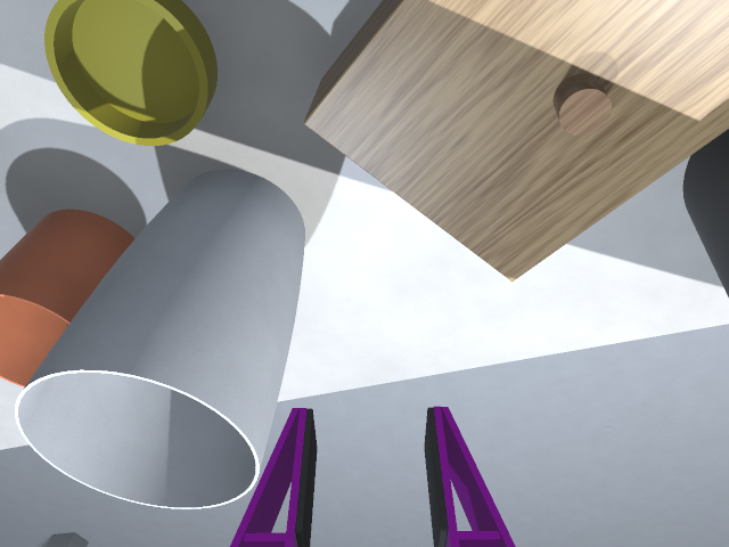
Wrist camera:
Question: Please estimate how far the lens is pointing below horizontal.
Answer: 49 deg

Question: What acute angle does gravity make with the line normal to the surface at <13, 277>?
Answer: 88 deg

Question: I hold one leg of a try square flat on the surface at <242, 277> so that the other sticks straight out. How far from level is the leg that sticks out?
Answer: 2 deg

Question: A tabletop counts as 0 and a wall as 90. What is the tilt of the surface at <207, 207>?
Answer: 85 deg

